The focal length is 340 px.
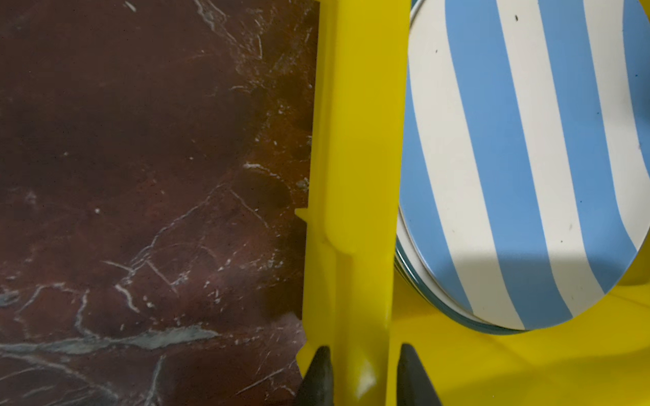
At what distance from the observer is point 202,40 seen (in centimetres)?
15.9

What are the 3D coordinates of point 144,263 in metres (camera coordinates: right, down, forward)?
(-0.078, 0.024, 0.165)

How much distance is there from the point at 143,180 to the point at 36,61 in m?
0.057

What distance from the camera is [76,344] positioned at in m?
0.162

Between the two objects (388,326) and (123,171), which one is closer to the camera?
(388,326)

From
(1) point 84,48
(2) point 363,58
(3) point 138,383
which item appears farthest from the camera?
(3) point 138,383

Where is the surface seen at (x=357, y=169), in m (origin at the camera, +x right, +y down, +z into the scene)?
(0.009, -0.008, 0.084)

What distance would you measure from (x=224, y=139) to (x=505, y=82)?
0.459ft

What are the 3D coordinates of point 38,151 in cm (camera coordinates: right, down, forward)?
(-11.1, -2.0, 14.8)

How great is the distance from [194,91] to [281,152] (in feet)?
0.156

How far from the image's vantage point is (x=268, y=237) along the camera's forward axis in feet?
0.592

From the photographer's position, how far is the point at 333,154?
0.082 metres

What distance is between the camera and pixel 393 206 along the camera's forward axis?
0.285 ft

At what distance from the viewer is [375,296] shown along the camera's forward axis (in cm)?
8.9

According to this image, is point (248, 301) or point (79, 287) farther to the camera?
point (248, 301)

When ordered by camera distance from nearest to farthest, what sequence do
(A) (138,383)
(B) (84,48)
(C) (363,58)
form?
(C) (363,58)
(B) (84,48)
(A) (138,383)

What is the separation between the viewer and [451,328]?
18.7 centimetres

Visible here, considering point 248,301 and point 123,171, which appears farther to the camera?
point 248,301

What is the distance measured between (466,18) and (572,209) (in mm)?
115

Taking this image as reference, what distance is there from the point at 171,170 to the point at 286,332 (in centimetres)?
9.5

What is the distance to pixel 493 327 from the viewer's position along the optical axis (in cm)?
18.0

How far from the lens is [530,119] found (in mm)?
164

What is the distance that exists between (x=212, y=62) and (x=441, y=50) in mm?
106
